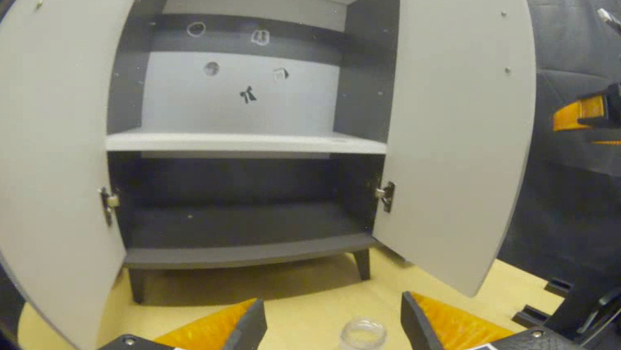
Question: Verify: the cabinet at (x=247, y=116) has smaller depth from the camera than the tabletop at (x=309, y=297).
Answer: no

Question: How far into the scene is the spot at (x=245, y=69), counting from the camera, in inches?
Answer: 23.3 in

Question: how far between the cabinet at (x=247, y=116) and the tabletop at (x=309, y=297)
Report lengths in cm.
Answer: 49.6 cm

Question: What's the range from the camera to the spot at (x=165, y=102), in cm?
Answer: 54.9 cm

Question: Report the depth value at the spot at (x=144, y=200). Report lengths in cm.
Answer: 55.9 cm

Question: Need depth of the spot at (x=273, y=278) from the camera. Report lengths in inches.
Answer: 20.9 in

